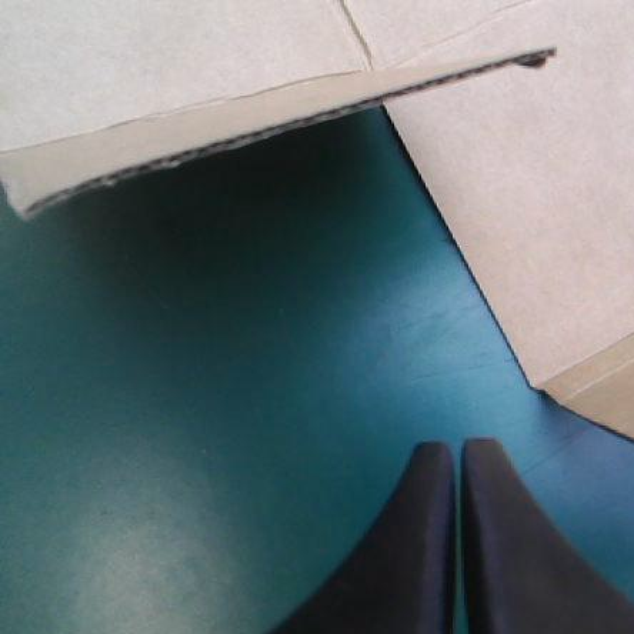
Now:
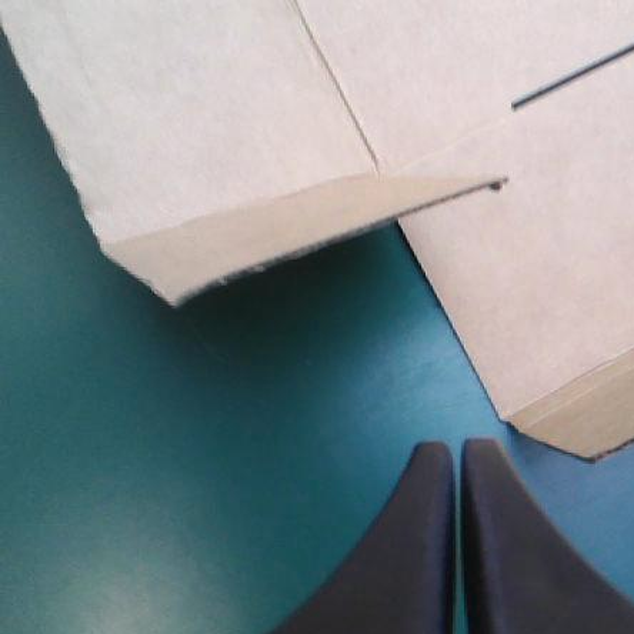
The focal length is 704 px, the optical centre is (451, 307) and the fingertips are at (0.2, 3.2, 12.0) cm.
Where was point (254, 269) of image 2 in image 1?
[162, 164]
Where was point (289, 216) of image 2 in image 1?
[242, 110]
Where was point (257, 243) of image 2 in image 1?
[185, 136]
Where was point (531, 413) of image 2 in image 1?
[573, 380]
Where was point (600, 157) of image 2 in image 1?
out of view
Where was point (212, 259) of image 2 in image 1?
[110, 157]
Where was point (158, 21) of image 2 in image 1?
out of view
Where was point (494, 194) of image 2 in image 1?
[528, 78]
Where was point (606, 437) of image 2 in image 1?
out of view
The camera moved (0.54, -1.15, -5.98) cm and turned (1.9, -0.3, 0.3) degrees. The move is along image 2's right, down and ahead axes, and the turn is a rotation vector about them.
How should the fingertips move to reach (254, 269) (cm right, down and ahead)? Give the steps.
In image 1: (162, 164)
Lens distortion: small
Corrected for the turn = (162, 164) rotated by (-1.9, 0.3, -0.3) degrees = (167, 190)
Disparity in x = 167 - 254 = -87 px
Pixels from centre = 167 - 451 = -284 px
Depth = (focal length * move right - pixels from centre * move ahead) / disparity = (704 * 0.54 - (-284) * (-5.98)) / (-87) = (380.16 - 1698.32) / (-87) = -1318.16 / (-87) = 15.2 cm
Right of the camera = (x - centre x) * depth / focal length = (254 - 451) * 15.2 / 704 = -4.3 cm
Down from the camera = (y - centre y) * depth / focal length = (269 - 307) * 15.2 / 704 = -0.8 cm
From the fingertips = (right, down, depth) - fingertips = (-4.3, -0.8, 15.2) - (0.2, 3.2, 12.0) = (-4.5, -4.0, 3.2) cm
Between the fingers? no
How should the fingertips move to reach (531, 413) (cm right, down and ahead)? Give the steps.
In image 1: (573, 380)
Lens distortion: small
Corrected for the turn = (573, 380) rotated by (-1.9, 0.3, -0.3) degrees = (578, 403)
Disparity in x = 578 - 531 = 47 px
Pixels from centre = 578 - 451 = 127 px
Depth = (focal length * move right - pixels from centre * move ahead) / disparity = (704 * 0.54 - 127 * (-5.98)) / 47 = (380.16 - (-759.46)) / 47 = 1139.62 / 47 = 24.2 cm
Right of the camera = (x - centre x) * depth / focal length = (531 - 451) * 24.2 / 704 = 2.8 cm
Down from the camera = (y - centre y) * depth / focal length = (413 - 307) * 24.2 / 704 = 3.6 cm
From the fingertips = (right, down, depth) - fingertips = (2.8, 3.6, 24.2) - (0.2, 3.2, 12.0) = (2.6, 0.4, 12.2) cm
Between the fingers? no
